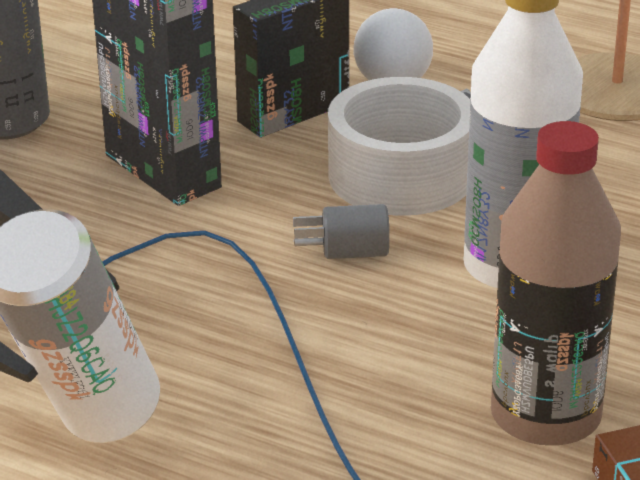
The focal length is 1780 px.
The ball at pixel (393, 45) is how far from the camera (metres)? Answer in a sentence.
The camera depth at the ball at pixel (393, 45) is 1.241 meters.
The bottle at pixel (555, 294) is how far from the camera (metres)? Answer in a sentence.
The camera depth at the bottle at pixel (555, 294) is 0.900 meters.
The box at pixel (288, 60) is how far from the camera (metres)? Answer in a sentence.
The camera depth at the box at pixel (288, 60) is 1.206 meters.
The plug at pixel (346, 231) is how far from the camera (metres)? Answer in a sentence.
The camera depth at the plug at pixel (346, 231) is 1.083 meters.
The surface at (515, 262) is how far from the camera (metres)? Answer in a sentence.
The camera depth at the surface at (515, 262) is 0.903 meters.
The surface at (639, 113) is how far from the camera (metres)? Answer in a sentence.
The camera depth at the surface at (639, 113) is 1.234 meters.
Seen from the camera, which is farther off, the surface at (62, 201) or the surface at (384, 465)? Answer in a sentence.
Seen from the camera, of the surface at (62, 201) and the surface at (384, 465) the further one is the surface at (62, 201).
The surface at (312, 430) and the surface at (630, 93): which of them is farther from the lens? Answer in a sentence.
Of the surface at (312, 430) and the surface at (630, 93), the camera is farther from the surface at (630, 93).
